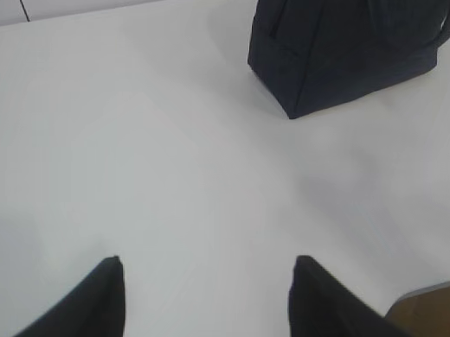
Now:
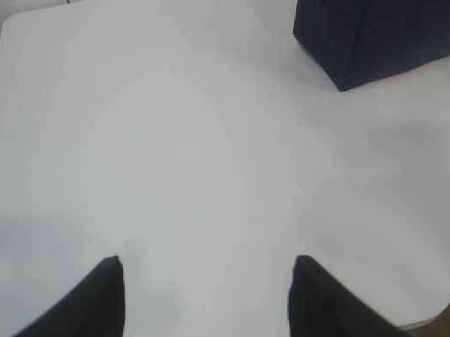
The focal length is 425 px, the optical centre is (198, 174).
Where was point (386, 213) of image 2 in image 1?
[329, 237]
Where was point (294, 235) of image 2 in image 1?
[247, 258]
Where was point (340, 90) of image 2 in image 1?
[290, 118]
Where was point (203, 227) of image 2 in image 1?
[163, 251]
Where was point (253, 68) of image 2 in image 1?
[211, 95]
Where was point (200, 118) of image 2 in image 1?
[160, 143]
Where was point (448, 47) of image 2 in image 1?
[386, 81]
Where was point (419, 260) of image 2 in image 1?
[357, 280]
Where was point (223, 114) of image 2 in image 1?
[182, 139]
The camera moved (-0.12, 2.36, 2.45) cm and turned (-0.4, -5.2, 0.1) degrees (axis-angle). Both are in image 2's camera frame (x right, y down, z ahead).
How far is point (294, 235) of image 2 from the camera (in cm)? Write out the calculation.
In image 1: (247, 258)
Lens distortion: small
With the camera's turn undone = (247, 258) rotated by (0.4, 5.2, -0.1) degrees = (287, 256)
Shift in y = 256 - 235 = 21 px
Pixels from centre = 256 - 174 = 82 px
Depth = (focal length · move down - pixels from centre · move ahead) / shift = (425 · 2.36 - 82 · 2.45) / 21 = (1003 - 200.9) / 21 = 802.1 / 21 = 38.2 cm
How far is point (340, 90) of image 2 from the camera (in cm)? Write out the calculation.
In image 1: (290, 118)
Lens distortion: small
With the camera's turn undone = (290, 118) rotated by (0.4, 5.2, -0.1) degrees = (331, 113)
Shift in y = 113 - 90 = 23 px
Pixels from centre = 113 - 174 = -61 px
Depth = (focal length · move down - pixels from centre · move ahead) / shift = (425 · 2.36 - (-61) · 2.45) / 23 = (1003 - (-149.45)) / 23 = 1152.45 / 23 = 50.1 cm
